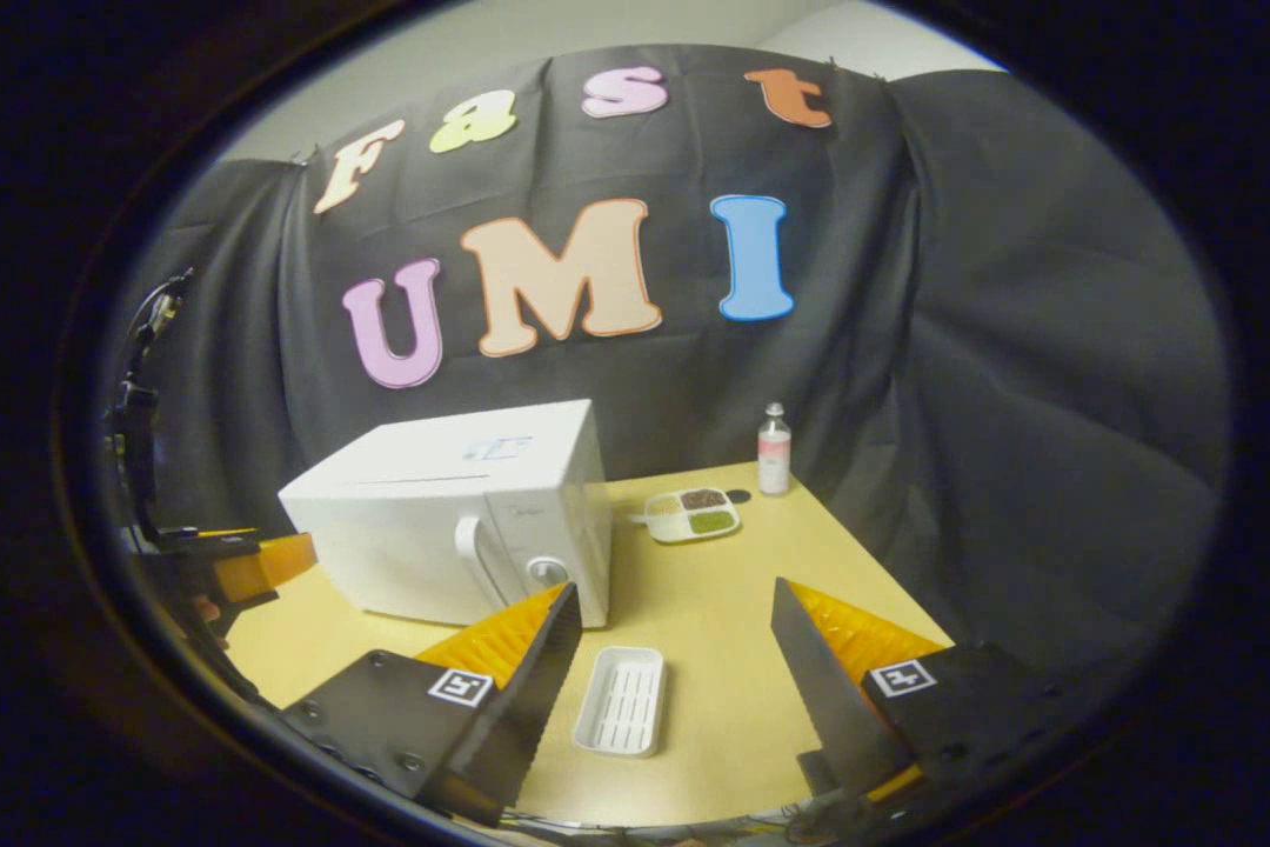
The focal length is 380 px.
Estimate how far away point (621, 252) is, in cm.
64.7
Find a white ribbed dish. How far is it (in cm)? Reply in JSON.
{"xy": [622, 701], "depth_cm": 29.8}
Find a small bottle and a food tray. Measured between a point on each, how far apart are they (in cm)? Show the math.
Small bottle: at (774, 451), depth ≈ 66.6 cm
Food tray: at (692, 514), depth ≈ 64.8 cm
Difference in the image plane ≈ 19.7 cm
Depth difference = 66.6 - 64.8 = 1.8 cm
Distance = sqrt(difference in the image plane^2 + depth difference^2) = sqrt(19.7^2 + 1.8^2) = 19.8 cm
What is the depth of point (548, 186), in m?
0.576
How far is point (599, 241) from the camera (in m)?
0.634
